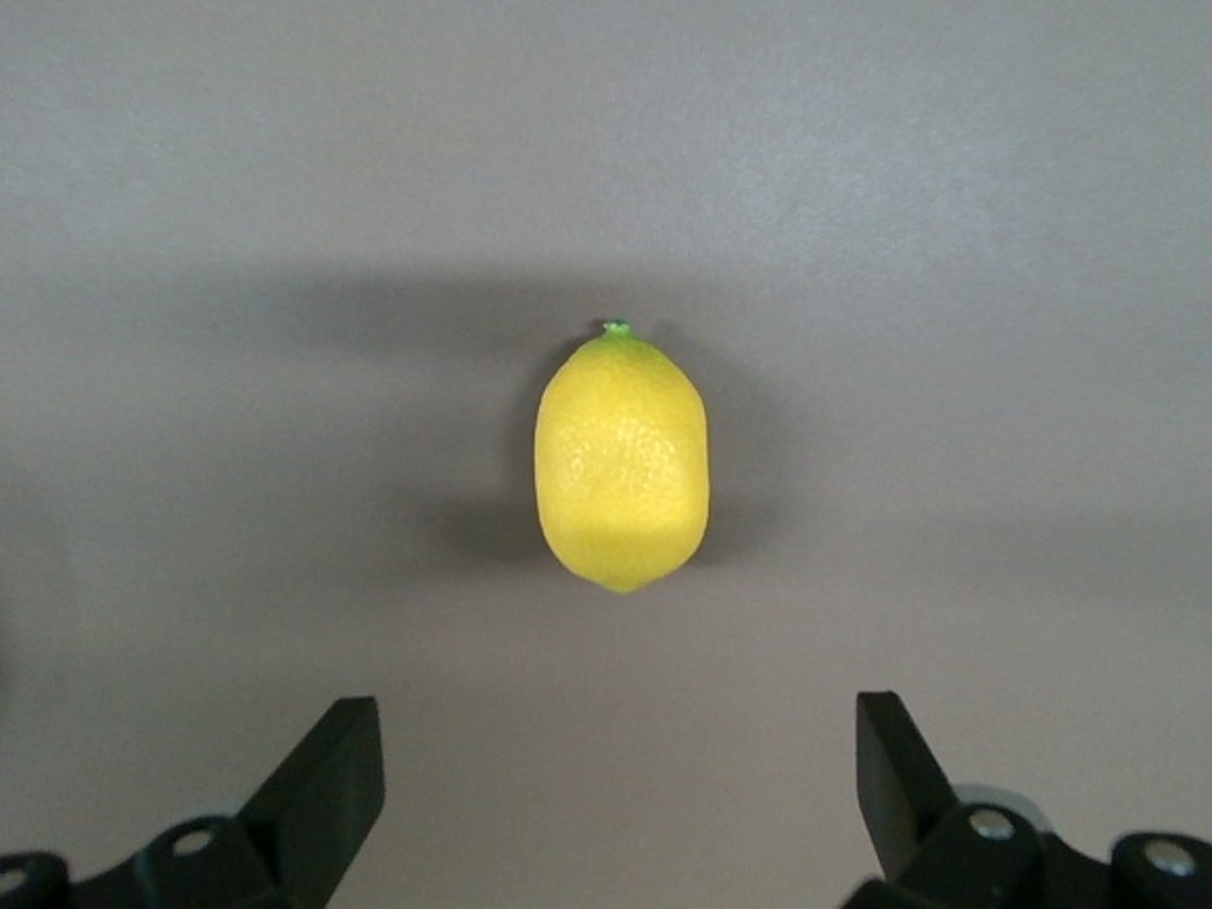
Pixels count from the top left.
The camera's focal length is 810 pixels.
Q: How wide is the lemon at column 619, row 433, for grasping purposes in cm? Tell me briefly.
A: 5.6 cm wide.
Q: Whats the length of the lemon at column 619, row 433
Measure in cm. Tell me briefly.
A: 9.5 cm or so.
